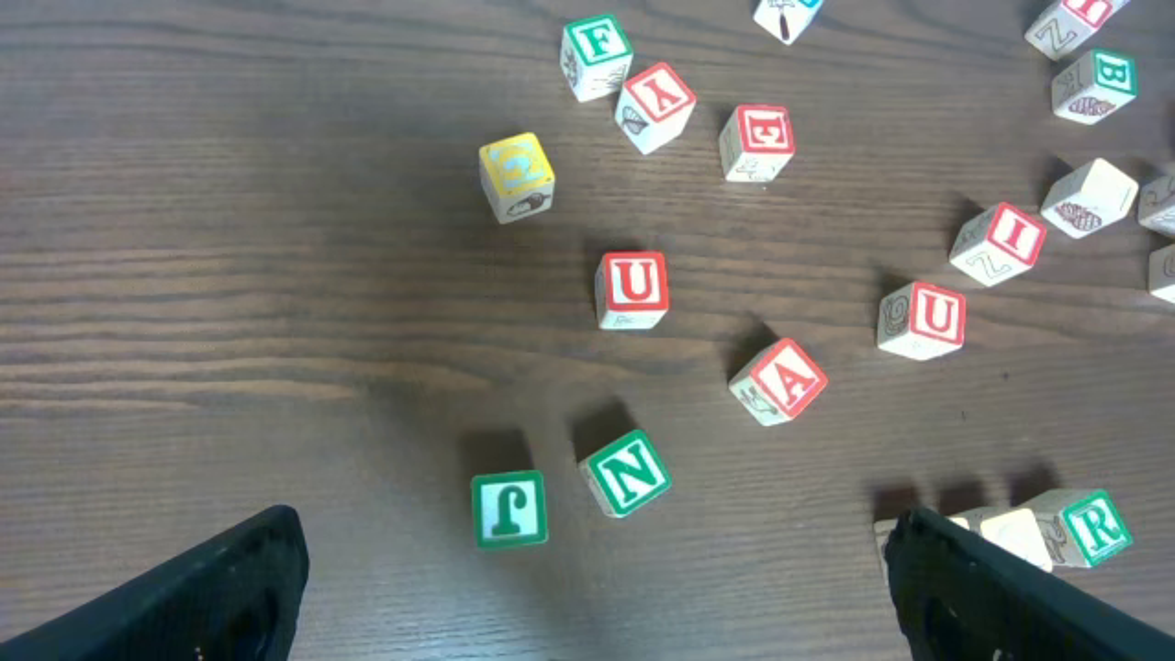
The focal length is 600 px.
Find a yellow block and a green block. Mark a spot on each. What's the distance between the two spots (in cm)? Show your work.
Yellow block: pixel (516, 164), depth ≈ 29.6 cm
Green block: pixel (507, 492), depth ≈ 25.3 cm
Gap across the image ≈ 15.1 cm
Depth gap = 29.6 − 25.3 = 4.3 cm
Straight-line distance = √(gap across the image² + depth gap²) = √(15.1² + 4.3²) = 15.7 cm
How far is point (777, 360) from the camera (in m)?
0.286
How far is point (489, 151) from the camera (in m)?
0.296
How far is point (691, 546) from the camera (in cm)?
28.7
